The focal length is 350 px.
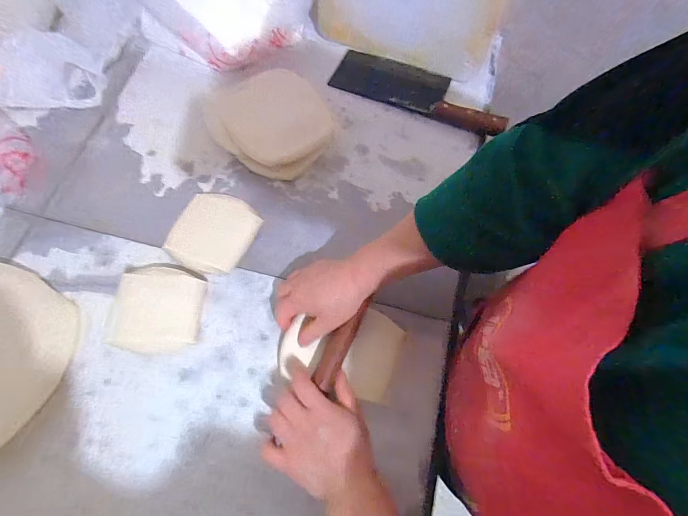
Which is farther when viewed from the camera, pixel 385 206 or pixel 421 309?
pixel 385 206

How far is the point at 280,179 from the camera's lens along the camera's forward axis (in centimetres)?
52.1

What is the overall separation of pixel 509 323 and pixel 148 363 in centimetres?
40.9

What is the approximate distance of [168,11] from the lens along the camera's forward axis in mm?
580

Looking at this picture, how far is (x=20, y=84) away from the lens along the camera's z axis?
52.7 centimetres

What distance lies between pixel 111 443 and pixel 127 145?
42.2 centimetres

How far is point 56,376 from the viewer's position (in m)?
0.421

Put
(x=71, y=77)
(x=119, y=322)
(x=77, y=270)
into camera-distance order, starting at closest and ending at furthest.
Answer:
1. (x=119, y=322)
2. (x=77, y=270)
3. (x=71, y=77)

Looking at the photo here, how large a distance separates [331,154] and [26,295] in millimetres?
447

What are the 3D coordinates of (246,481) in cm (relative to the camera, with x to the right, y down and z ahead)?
(-10.7, 24.4, 38.2)

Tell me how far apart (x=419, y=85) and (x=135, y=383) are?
603mm

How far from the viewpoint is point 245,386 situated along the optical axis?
0.423m

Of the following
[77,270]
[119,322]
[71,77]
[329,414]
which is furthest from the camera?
[71,77]

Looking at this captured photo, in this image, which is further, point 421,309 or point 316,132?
point 316,132

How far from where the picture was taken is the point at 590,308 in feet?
0.633

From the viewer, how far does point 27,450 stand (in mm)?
387

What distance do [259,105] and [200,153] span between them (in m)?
0.118

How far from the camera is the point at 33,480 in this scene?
0.377 m

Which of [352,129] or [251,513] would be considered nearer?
[251,513]

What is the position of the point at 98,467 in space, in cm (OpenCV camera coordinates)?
(-27.2, 23.2, 38.7)

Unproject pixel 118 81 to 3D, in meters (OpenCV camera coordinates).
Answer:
(-0.383, -0.300, 0.594)

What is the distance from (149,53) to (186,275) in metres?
0.442

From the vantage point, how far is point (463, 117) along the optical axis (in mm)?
550
